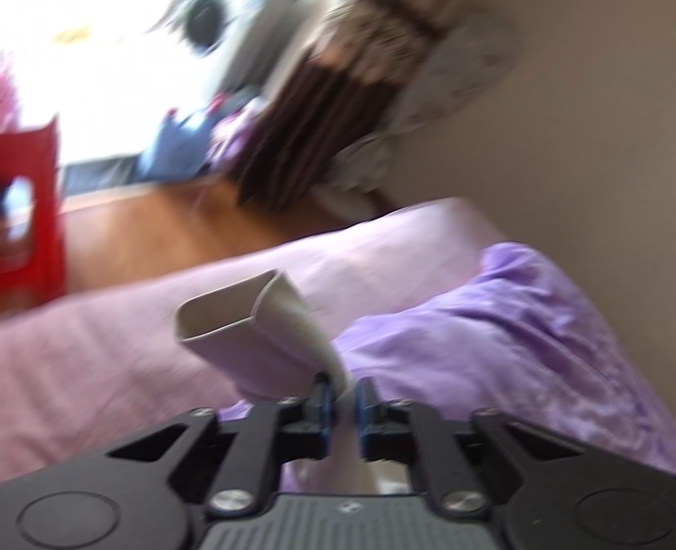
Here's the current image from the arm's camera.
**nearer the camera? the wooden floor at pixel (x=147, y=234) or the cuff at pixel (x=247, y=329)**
Between the cuff at pixel (x=247, y=329) and the wooden floor at pixel (x=147, y=234), the nearer to the camera turns out to be the cuff.

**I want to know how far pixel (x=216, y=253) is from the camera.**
The depth at pixel (x=216, y=253) is 1.22 meters.

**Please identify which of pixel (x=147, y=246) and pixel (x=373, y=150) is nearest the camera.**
Of pixel (x=147, y=246) and pixel (x=373, y=150), the shallower in depth is pixel (x=147, y=246).

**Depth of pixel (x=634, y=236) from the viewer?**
Pixel (x=634, y=236) sits 1.42 meters from the camera.

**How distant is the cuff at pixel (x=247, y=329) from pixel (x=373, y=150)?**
The Euclidean distance from pixel (x=373, y=150) to the cuff at pixel (x=247, y=329) measures 1.71 meters.

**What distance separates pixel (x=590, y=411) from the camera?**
From where the picture was taken, pixel (x=590, y=411) is about 0.60 meters away.

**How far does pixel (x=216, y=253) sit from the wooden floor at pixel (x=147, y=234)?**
The estimated distance from pixel (x=216, y=253) to the wooden floor at pixel (x=147, y=234) is 0.23 meters.

